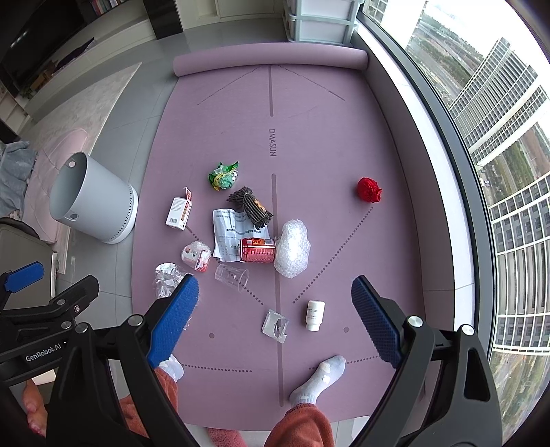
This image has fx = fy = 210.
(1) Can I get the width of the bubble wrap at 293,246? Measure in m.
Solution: Approximately 0.086 m.
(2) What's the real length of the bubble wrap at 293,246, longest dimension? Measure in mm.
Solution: My estimate is 150 mm.
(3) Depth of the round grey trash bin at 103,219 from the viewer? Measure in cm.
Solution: Its depth is about 49.3 cm.
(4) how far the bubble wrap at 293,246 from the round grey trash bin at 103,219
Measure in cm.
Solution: Around 57.1 cm.
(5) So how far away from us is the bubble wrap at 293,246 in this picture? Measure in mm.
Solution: 511 mm, roughly.
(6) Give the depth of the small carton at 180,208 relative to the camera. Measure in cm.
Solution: Somewhere near 59.6 cm.
